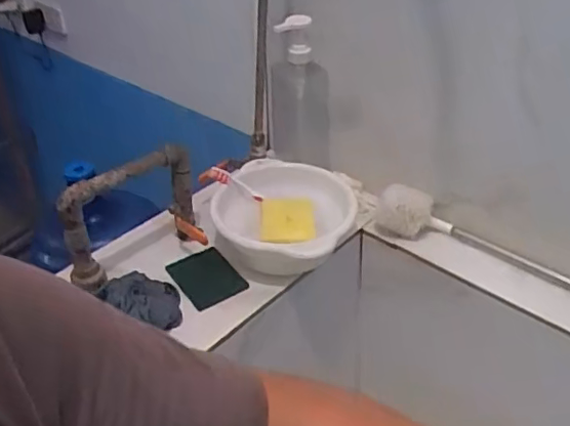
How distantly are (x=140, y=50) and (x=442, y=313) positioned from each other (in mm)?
812

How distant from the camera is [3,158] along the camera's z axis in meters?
1.673

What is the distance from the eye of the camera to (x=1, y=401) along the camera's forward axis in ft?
0.779

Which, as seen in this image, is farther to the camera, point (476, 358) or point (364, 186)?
point (364, 186)

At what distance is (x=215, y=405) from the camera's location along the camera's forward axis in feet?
1.126

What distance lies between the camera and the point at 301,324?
0.851m

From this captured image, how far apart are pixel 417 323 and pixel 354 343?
0.306ft

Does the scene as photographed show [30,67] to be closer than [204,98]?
No

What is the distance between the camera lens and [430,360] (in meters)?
0.802

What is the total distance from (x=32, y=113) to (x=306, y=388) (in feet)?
4.900

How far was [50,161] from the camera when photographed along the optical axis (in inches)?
65.45

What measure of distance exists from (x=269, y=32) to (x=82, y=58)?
670 mm

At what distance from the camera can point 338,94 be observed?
87.5 centimetres

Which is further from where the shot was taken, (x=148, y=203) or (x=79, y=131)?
(x=79, y=131)

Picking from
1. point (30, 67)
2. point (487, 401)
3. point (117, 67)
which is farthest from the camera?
point (30, 67)

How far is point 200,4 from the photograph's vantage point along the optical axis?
1038 mm

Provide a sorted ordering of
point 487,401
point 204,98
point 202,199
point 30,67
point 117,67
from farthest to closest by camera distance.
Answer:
1. point 30,67
2. point 117,67
3. point 204,98
4. point 202,199
5. point 487,401

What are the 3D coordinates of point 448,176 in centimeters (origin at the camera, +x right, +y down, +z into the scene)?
(23.5, -5.2, 84.9)

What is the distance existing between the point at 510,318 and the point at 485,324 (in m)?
0.031

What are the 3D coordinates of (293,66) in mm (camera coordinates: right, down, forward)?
(13, -217, 874)

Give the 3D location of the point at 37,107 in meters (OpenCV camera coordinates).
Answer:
(-0.684, -0.293, 1.635)

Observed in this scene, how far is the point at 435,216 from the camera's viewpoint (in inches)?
33.98

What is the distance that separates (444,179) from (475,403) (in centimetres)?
31.0
